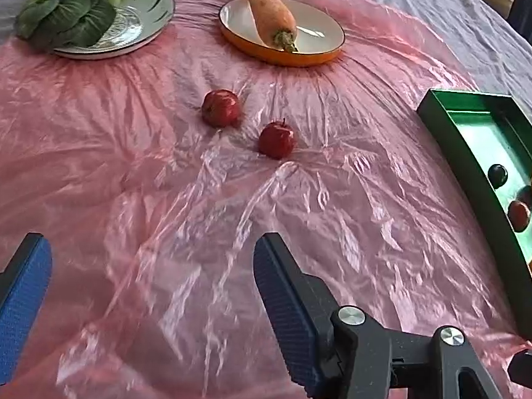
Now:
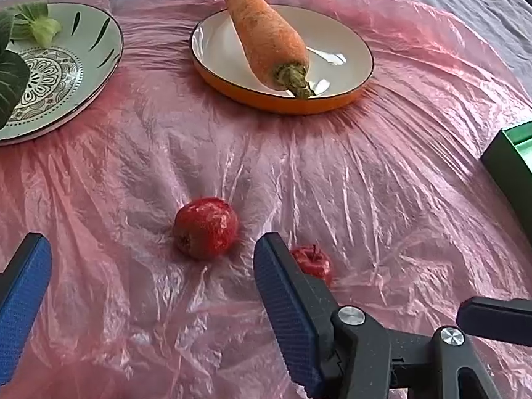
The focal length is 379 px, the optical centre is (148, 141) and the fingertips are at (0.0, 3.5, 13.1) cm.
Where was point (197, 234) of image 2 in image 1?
[216, 106]
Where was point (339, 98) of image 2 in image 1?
[314, 57]
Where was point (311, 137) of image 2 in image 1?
[292, 76]
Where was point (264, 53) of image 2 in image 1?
[267, 23]
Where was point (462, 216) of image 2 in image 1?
[390, 133]
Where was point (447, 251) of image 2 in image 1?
[375, 147]
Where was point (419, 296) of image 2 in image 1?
[351, 164]
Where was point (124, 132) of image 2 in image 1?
[173, 57]
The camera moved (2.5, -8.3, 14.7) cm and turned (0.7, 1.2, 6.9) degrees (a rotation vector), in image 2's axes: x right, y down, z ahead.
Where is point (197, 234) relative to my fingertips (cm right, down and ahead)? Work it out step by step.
Same point in image 1: (216, 106)
Lens distortion: small
With the camera's turn undone = (216, 106) rotated by (-0.7, -1.2, -6.9) degrees = (203, 103)
Shift in y = 103 − 234 = -131 px
Pixels from centre = 103 − 141 = -38 px
Depth = (focal length × move down − pixels from centre × move ahead) ÷ shift = (379 × (-8.3) − (-38) × 14.7) ÷ (-131) = (-3145.7 − (-558.6)) ÷ (-131) = -2587.1 ÷ (-131) = 19.7 cm
Right of the camera = (x − centre x) × depth ÷ focal length = (197 − 148) × 19.7 ÷ 379 = 2.5 cm
Down from the camera = (y − centre y) × depth ÷ focal length = (234 − 141) × 19.7 ÷ 379 = 4.8 cm
Offset = (right, down, depth) − fingertips = (2.5, 4.8, 19.7) − (0.0, 3.5, 13.1) = (2.5, 1.3, 6.6) cm
Between the fingers? no
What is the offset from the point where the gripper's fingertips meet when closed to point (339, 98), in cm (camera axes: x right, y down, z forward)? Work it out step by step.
Same point in image 1: (314, 57)
Lens distortion: too large to triangulate
Depth ≈ 26.8 cm
Right of the camera ≈ 14.9 cm
Down from the camera ≈ -3.3 cm
Offset = (right, down, depth) − fingertips = (14.9, -3.3, 26.8) − (0.0, 3.5, 13.1) = (14.9, -6.8, 13.7) cm
Between the fingers? no
